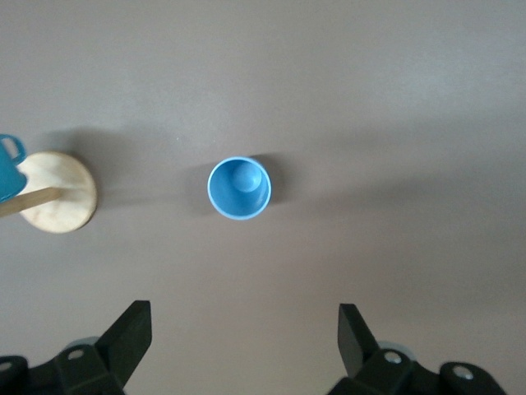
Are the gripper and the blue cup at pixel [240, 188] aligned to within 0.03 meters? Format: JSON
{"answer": false}
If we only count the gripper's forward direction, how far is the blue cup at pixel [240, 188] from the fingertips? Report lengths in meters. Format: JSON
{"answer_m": 0.339}
